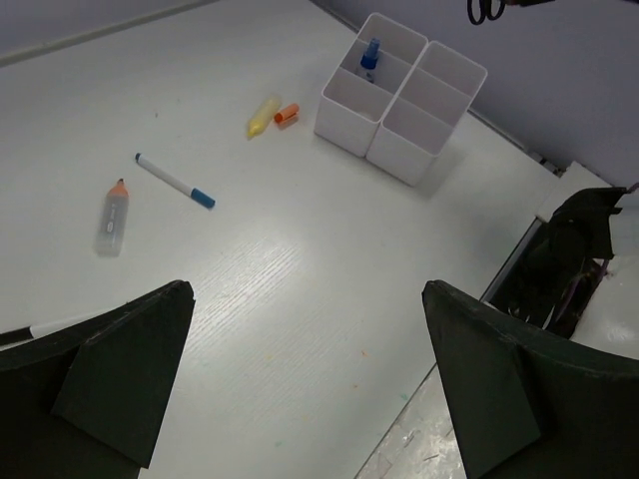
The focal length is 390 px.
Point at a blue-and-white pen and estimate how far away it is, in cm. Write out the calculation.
Position in the image: (194, 194)
Endpoints: (135, 156), (213, 205)
Apparent size = sqrt((213 - 135)^2 + (205 - 156)^2) = 92 px
Physical size ≈ 12.3 cm
Depth = focal length * physical size / apparent size = 390 * 12.3 / 92 = 52.1 cm
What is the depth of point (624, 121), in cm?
62.8
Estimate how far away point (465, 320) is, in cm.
10.9
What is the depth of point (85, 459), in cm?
8.5
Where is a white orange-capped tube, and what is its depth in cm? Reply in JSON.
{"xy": [116, 204], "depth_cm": 45.5}
